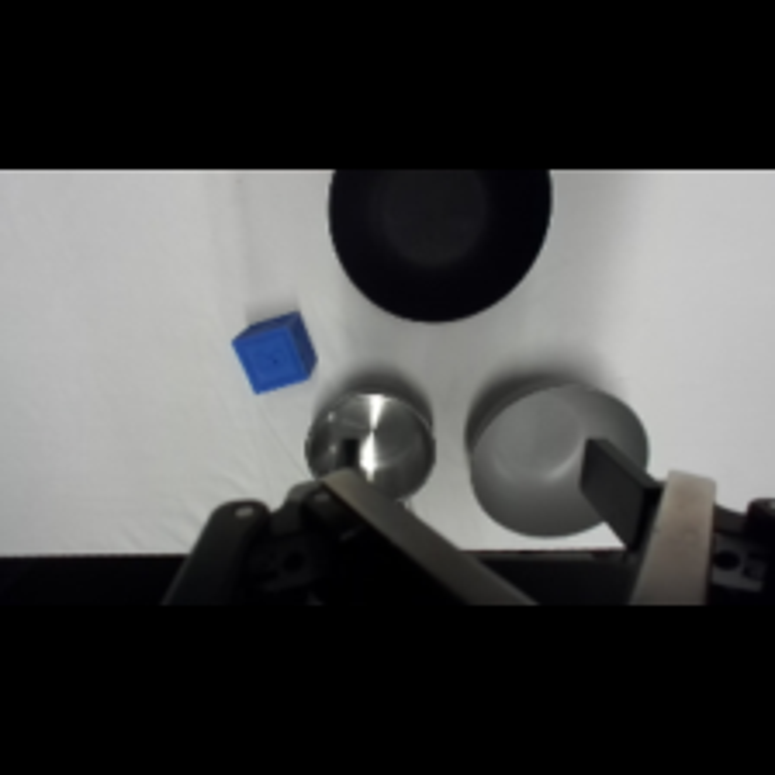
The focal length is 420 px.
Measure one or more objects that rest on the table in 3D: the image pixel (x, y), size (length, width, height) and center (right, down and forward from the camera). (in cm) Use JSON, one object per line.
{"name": "blue cube", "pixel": [275, 354], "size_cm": [6.5, 6.2, 5.0], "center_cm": [-10.6, -3.8, 41.4]}
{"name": "gray bowl", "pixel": [382, 437], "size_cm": [13.6, 10.2, 3.0], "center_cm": [-1.4, 6.0, 46.2]}
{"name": "gray bowl", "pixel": [527, 458], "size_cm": [17.7, 14.9, 5.8], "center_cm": [18.4, 8.2, 45.7]}

